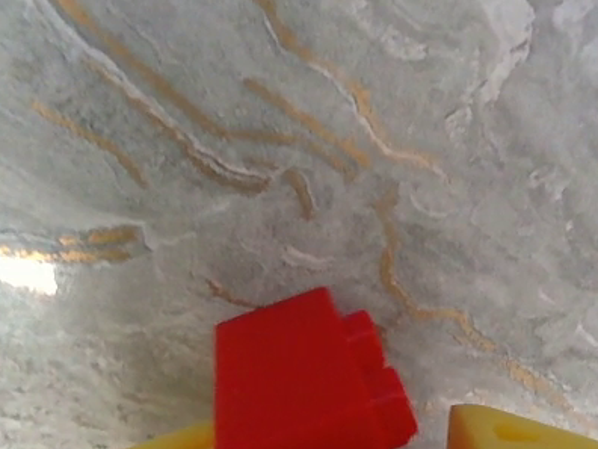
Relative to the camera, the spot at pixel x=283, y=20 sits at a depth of 8.2 cm.
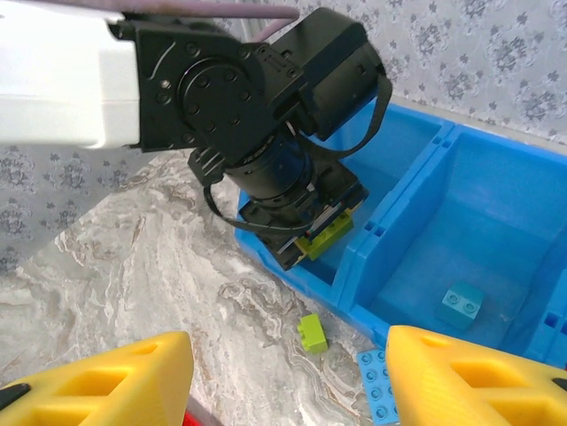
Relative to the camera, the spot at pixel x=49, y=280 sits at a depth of 50.1 cm.
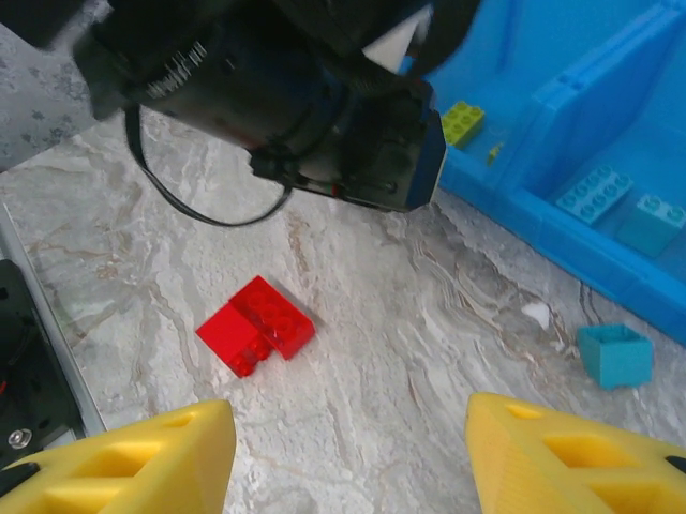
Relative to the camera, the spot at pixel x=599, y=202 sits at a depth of 33.1 cm.
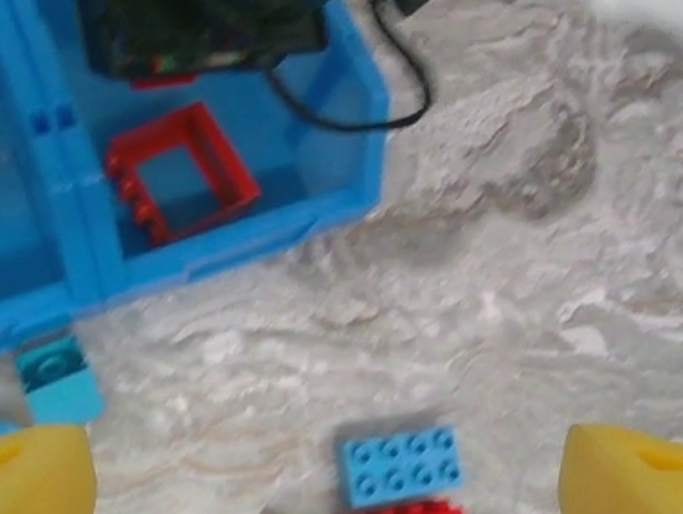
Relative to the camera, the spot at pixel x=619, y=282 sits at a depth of 48.7 cm.
